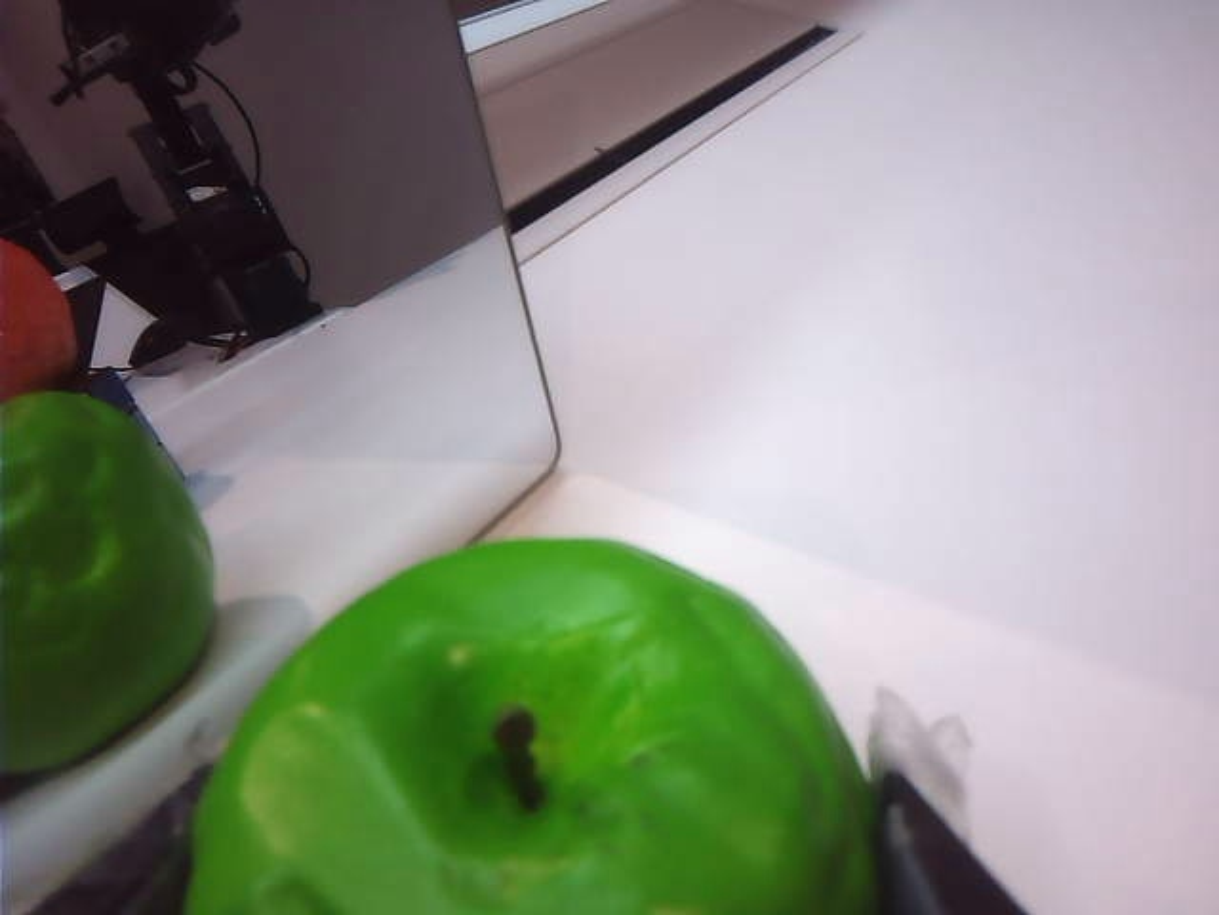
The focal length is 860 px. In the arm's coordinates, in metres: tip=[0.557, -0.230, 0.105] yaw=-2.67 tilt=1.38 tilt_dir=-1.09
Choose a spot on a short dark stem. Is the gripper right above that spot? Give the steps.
Short dark stem: at (515, 731)
Spot straight below the gripper: (541, 806)
Error right in the picture: about -0.003 m
Error up in the picture: about 0.004 m
Picture right, in the arm's axes = (cos(yaw), sin(yaw)) = (cos(-2.67), sin(-2.67)) = (-0.891, -0.454)
Picture up, in the arm's axes = (-sin(yaw), cos(yaw)) = (0.454, -0.891)
Move = error right * picture right + error up * picture up = -0.003 * (-0.891, -0.454) + 0.004 * (0.454, -0.891) = (0.004, -0.002) m
Goal = tip + move = (0.557, -0.230) + (0.004, -0.002) = (0.561, -0.232) m
Distance to move = sqrt(0.004^2 + (-0.002)^2) = 0.004 m
Lined up (within 0.02 m)? 0.004 < 0.02, so yes
